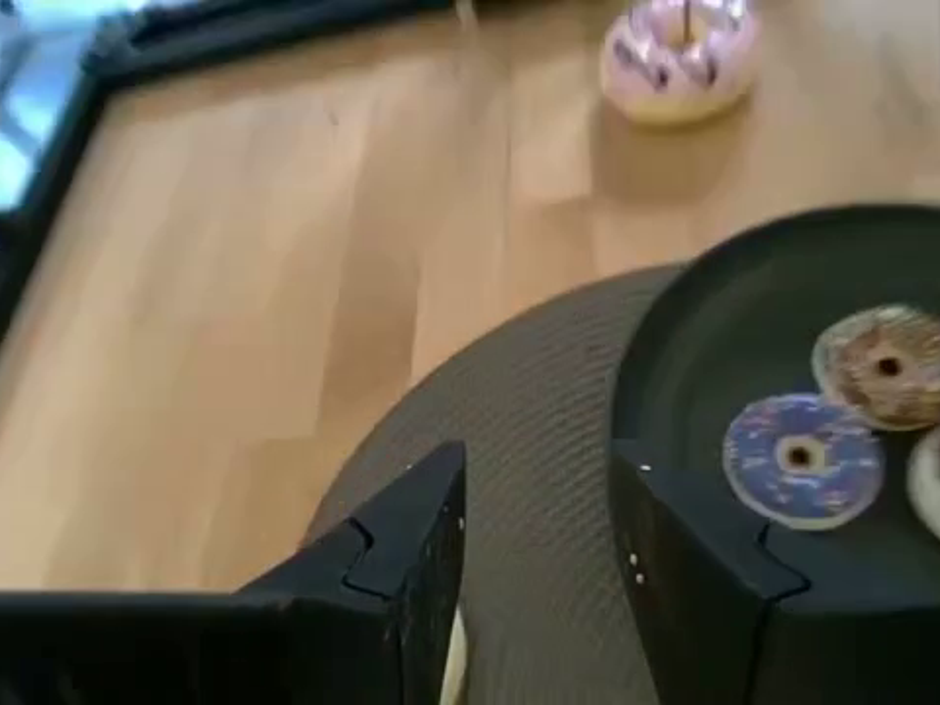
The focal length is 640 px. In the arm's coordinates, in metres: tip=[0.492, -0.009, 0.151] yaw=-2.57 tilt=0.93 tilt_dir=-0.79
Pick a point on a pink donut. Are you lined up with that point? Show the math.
Pink donut: at (680, 55)
Going straight down, the gripper lands at: (627, 618)
Gap right in the picture ≈ 0.060 m
Gap up in the picture ≈ 0.256 m
Picture right, in the arm's axes = (cos(yaw), sin(yaw)) = (cos(-2.57), sin(-2.57)) = (-0.841, -0.541)
Picture up, in the arm's axes = (-sin(yaw), cos(yaw)) = (0.541, -0.841)
Move = gap right · picture right + gap up · picture up = 0.060 · (-0.841, -0.541) + 0.256 · (0.541, -0.841) = (0.088, -0.248) m
Goal = tip + move = (0.492, -0.009) + (0.088, -0.248) = (0.580, -0.257) m
Length of the move = √(0.088² + (-0.248)²) = 0.263 m
Lined up (within 0.02 m)? 0.263 ≥ 0.02, so no
